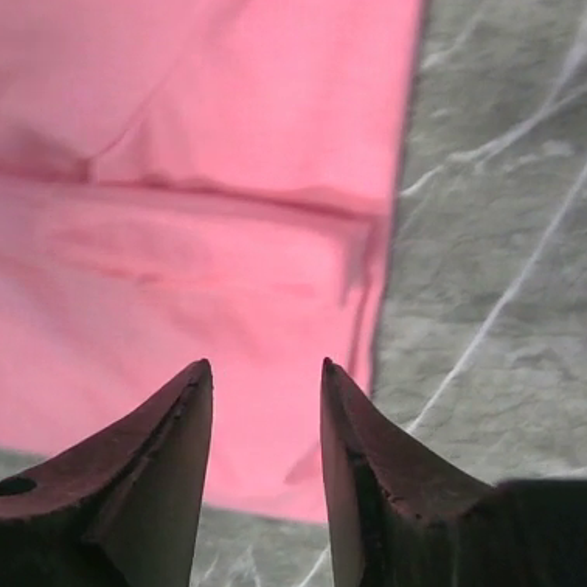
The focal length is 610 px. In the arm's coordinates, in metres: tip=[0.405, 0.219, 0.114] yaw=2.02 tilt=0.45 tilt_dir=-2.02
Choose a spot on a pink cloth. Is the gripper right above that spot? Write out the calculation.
Pink cloth: pixel (157, 117)
Where the gripper would land: (343, 233)
Gap right in the picture ~ -0.074 m
Gap up in the picture ~ 0.036 m
Picture right, in the arm's axes = (cos(yaw), sin(yaw)) = (cos(2.02), sin(2.02)) = (-0.434, 0.901)
Picture up, in the arm's axes = (-sin(yaw), cos(yaw)) = (-0.901, -0.434)
Move = gap right * picture right + gap up * picture up = -0.074 * (-0.434, 0.901) + 0.036 * (-0.901, -0.434) = (0.000, -0.082) m
Goal = tip + move = (0.405, 0.219) + (0.000, -0.082) = (0.405, 0.137) m
Length of the move = sqrt(0.000**2 + (-0.082)**2) = 0.082 m
Lined up (within 0.02 m)? 0.082 >= 0.02, so no
